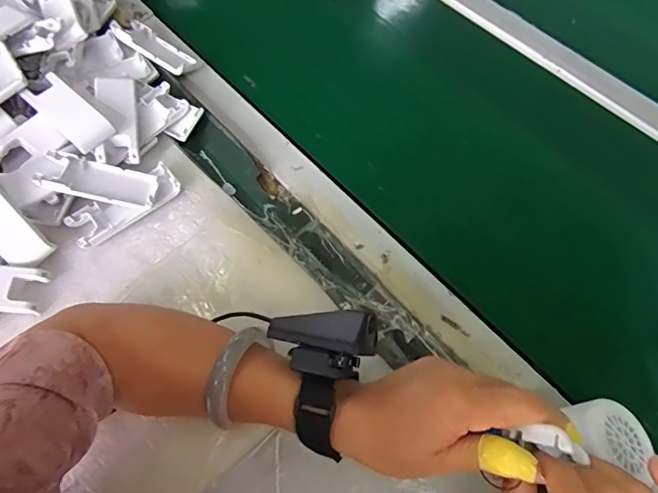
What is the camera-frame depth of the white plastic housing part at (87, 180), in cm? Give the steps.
Opposite edges: (33, 177), (152, 203)
Physical size parallel to the image plane ≈ 11.5 cm
Size in pixels = √((152 - 33)² + (203 - 177)²) = 122 px
Focal length ≈ 450 px
Depth = focal length · physical size / size in pixels = 450 · 11.5 / 122 = 42.4 cm
